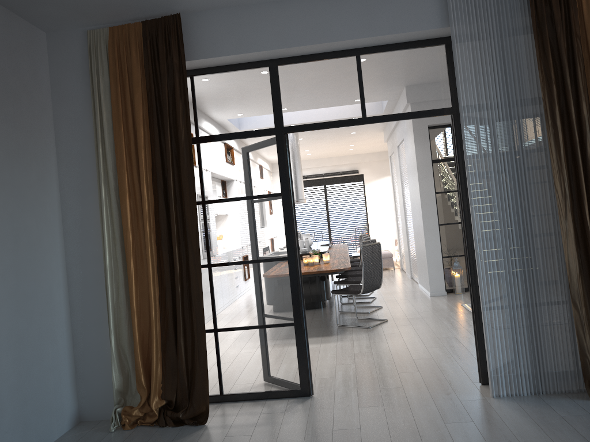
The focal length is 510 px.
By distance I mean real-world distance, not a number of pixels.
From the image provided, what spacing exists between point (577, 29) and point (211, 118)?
110 inches

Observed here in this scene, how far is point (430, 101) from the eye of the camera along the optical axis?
3.99 metres

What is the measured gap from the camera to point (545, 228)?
3.62 meters

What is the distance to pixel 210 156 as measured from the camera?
13.6 feet

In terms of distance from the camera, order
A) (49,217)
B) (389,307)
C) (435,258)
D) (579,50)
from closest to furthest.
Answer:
(579,50) < (49,217) < (389,307) < (435,258)

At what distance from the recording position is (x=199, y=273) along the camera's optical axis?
3.71m

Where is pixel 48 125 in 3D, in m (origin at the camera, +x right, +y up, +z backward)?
(-1.91, 0.64, -3.97)

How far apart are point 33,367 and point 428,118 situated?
257 inches

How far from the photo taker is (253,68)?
4118mm

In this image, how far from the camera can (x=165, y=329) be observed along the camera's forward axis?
3821mm

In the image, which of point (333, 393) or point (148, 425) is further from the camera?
point (333, 393)

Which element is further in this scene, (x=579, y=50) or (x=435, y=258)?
(x=435, y=258)

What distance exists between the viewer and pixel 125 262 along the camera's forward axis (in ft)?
12.8

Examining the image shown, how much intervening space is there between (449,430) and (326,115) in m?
2.40

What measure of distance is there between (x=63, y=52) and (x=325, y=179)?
12996 millimetres

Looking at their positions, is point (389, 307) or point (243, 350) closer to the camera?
point (243, 350)

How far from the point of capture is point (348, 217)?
16.7 m

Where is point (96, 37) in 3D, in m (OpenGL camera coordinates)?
(-1.55, 1.34, -4.00)

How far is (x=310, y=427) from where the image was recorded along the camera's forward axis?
3422 millimetres

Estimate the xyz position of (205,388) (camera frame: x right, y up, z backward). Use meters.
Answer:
(-0.64, -1.29, -3.65)

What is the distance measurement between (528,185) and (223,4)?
8.58 ft

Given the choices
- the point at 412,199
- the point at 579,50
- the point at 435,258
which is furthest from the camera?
the point at 412,199

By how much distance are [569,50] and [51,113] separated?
390 cm
